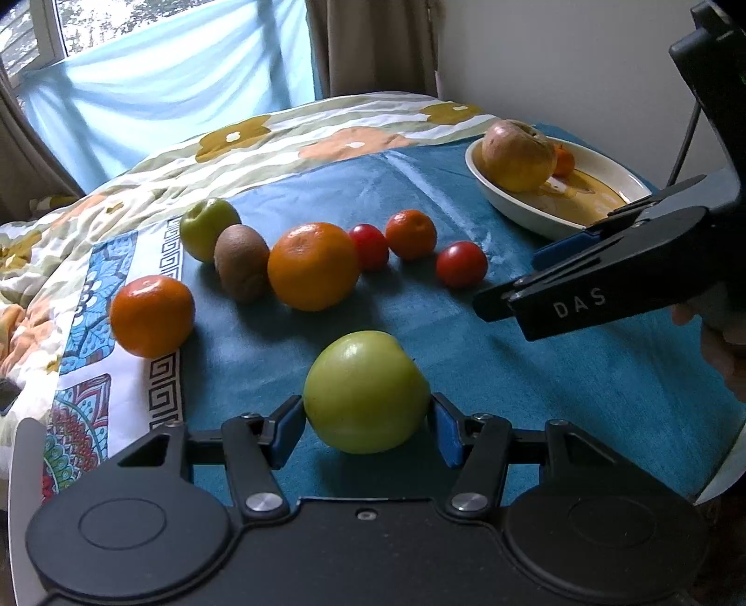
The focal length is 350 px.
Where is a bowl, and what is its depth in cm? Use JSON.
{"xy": [527, 214], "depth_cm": 23.2}
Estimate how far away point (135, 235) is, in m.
0.325
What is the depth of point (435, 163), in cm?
35.2
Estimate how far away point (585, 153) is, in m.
0.309
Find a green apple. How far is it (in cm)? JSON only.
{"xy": [366, 391], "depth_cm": 12.6}
